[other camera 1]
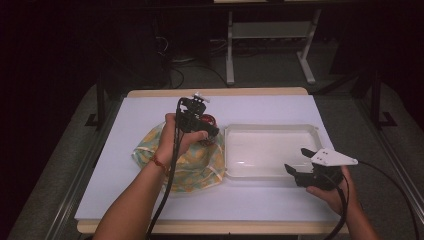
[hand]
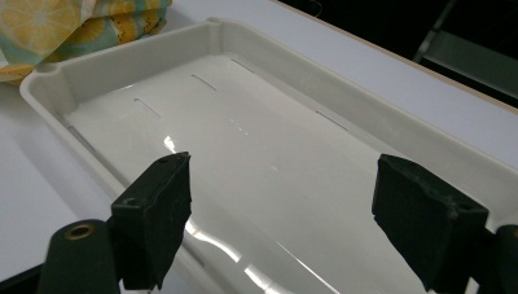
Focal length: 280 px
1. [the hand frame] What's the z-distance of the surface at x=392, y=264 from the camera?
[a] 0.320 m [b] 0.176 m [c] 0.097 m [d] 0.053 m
[b] 0.176 m
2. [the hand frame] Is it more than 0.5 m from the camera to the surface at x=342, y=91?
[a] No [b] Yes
[a] No
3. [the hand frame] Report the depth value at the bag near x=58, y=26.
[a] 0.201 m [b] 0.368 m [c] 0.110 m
[a] 0.201 m
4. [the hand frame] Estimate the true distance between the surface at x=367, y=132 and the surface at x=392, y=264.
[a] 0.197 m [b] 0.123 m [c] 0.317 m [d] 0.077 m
[b] 0.123 m
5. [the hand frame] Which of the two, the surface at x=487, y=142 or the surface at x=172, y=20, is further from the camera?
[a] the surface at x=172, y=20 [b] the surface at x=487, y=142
[a] the surface at x=172, y=20
